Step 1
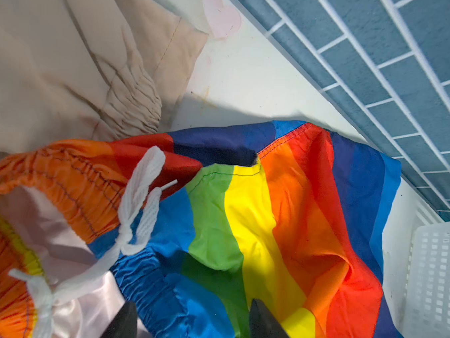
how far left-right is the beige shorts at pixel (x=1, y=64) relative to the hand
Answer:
left: 3.8 inches
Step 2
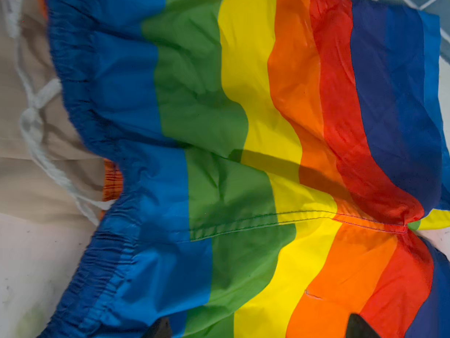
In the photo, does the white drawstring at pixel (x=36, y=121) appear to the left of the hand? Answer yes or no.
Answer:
yes
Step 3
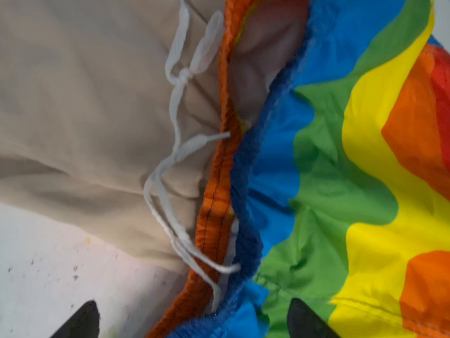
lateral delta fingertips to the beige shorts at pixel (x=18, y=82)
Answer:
left: 4.4 inches
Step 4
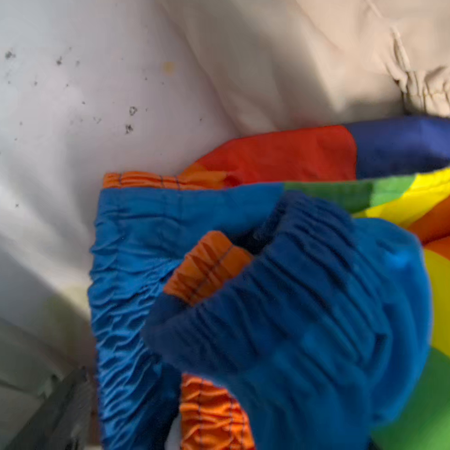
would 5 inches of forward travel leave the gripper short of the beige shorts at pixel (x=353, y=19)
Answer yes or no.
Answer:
no
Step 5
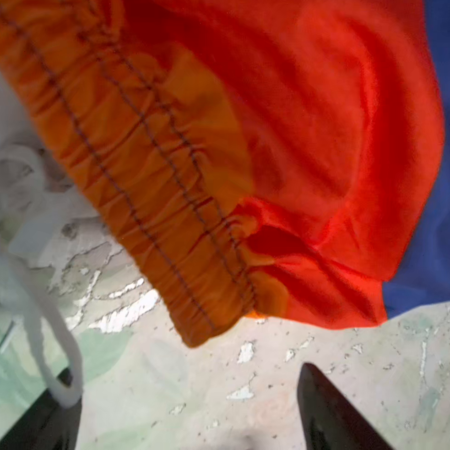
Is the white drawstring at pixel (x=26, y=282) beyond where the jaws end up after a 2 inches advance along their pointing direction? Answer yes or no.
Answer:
no
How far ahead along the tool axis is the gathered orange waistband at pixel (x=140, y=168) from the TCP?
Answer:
about 1.1 inches
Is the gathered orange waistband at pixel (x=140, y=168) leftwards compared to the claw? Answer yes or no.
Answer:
yes
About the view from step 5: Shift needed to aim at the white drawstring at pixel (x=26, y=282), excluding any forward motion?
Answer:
left: 2.2 inches, up: 0.6 inches
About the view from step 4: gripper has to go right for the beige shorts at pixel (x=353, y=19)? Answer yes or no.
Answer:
yes
